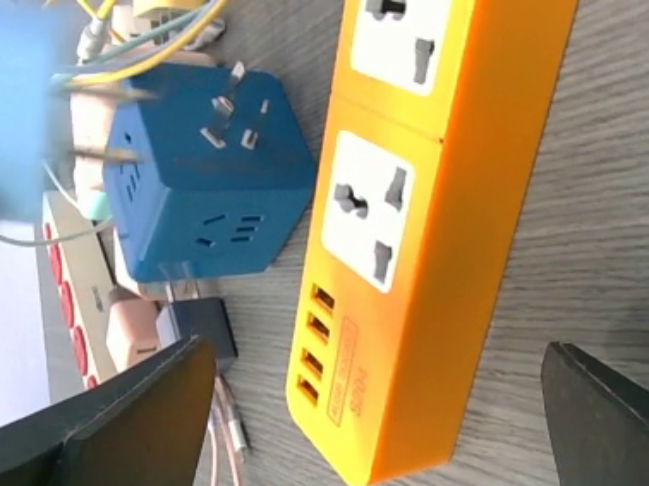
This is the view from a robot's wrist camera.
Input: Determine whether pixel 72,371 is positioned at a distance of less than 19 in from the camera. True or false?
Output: False.
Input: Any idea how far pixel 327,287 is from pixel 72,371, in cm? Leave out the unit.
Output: 54.9
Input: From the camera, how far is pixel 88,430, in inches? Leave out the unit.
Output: 3.7
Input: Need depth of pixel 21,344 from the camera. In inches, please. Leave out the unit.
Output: 33.0
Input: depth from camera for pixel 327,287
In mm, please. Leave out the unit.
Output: 192
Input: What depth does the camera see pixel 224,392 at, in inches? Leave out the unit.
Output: 13.2
